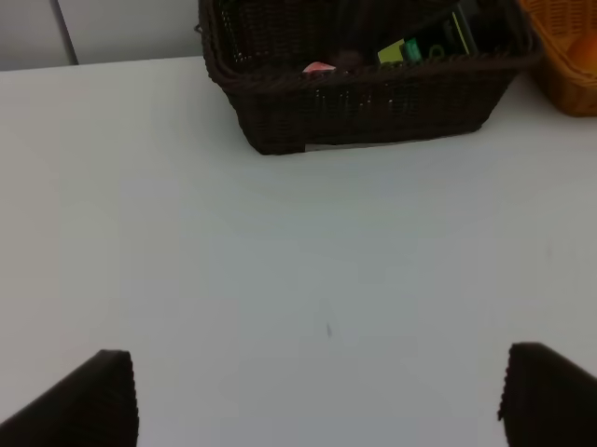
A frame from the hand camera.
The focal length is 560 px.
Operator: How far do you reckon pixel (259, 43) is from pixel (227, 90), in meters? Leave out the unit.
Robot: 0.16
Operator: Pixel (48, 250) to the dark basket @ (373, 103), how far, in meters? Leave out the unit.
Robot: 0.30
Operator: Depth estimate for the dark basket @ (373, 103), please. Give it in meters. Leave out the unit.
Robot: 0.51
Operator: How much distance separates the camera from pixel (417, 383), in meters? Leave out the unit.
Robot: 0.39
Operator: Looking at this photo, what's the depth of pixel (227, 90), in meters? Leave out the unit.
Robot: 0.48
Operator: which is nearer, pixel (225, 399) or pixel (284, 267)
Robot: pixel (225, 399)
